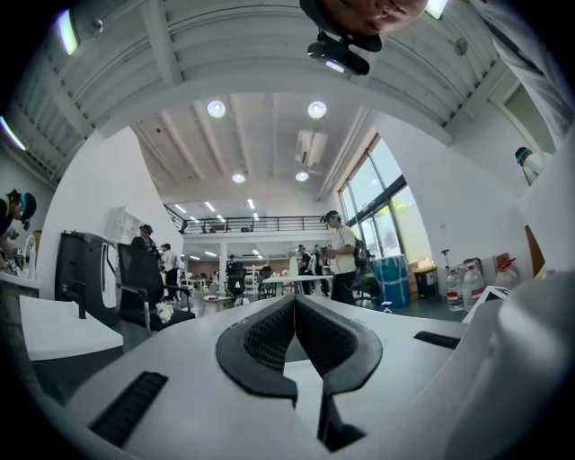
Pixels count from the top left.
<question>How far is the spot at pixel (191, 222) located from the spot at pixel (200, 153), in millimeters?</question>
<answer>I get 3539mm.</answer>
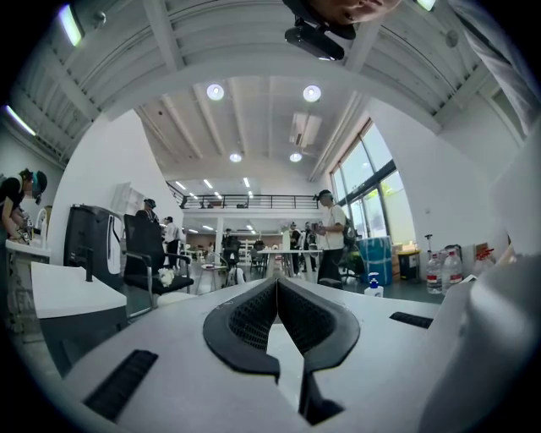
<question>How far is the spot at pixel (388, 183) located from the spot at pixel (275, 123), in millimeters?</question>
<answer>I get 4718mm.</answer>
